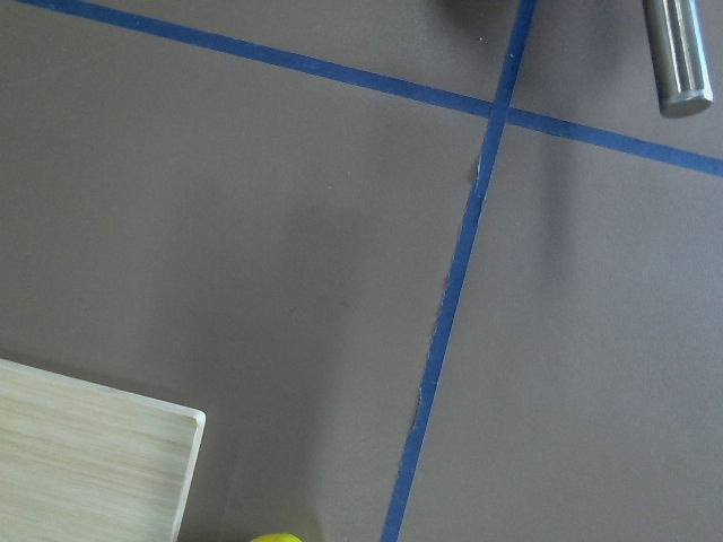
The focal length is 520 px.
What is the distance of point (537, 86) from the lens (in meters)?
0.33

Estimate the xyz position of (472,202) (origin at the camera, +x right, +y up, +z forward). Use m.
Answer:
(0.068, 0.042, 0.325)

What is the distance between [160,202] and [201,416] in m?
0.14

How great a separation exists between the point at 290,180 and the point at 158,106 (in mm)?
96

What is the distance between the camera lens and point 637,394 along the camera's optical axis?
12.72 inches

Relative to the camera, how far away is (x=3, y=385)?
314 mm

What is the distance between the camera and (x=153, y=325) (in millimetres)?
326

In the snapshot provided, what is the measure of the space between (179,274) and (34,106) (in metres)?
0.14

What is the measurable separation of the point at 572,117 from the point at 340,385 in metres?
0.22

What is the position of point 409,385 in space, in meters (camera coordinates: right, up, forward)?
(0.029, -0.072, 0.324)

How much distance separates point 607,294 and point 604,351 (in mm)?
36

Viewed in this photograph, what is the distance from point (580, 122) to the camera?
326mm

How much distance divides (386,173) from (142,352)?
189mm

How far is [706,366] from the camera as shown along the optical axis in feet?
1.06

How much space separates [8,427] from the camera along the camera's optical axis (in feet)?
1.03

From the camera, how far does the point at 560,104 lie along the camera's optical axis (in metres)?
0.33

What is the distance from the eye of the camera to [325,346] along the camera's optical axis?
325 mm

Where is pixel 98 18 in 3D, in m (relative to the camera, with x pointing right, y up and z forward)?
(-0.167, 0.159, 0.330)
